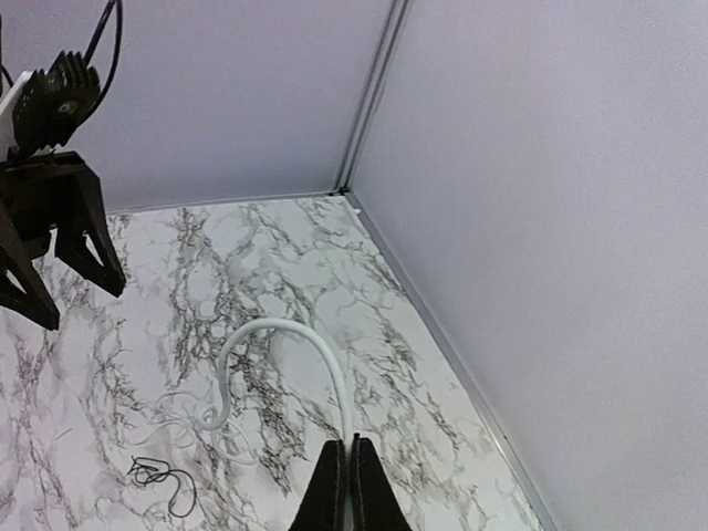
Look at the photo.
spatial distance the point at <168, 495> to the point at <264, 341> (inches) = 10.3
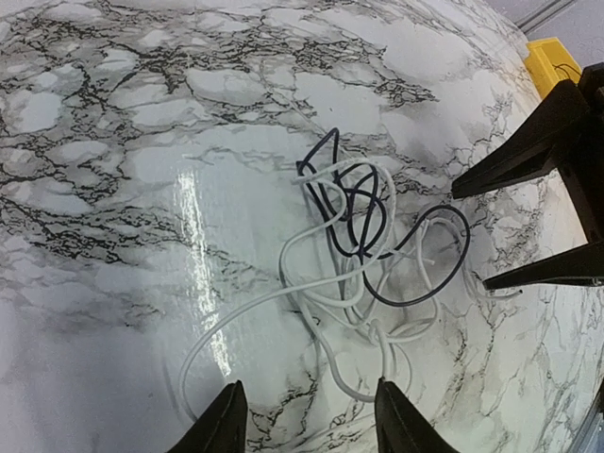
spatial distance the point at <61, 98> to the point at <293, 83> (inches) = 4.6
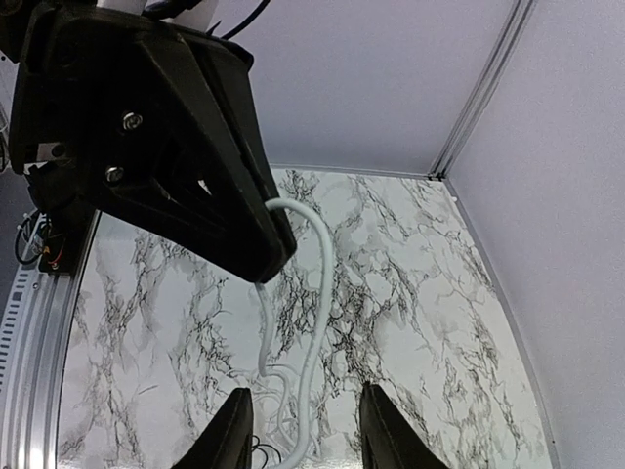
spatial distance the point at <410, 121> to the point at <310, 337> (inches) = 19.7
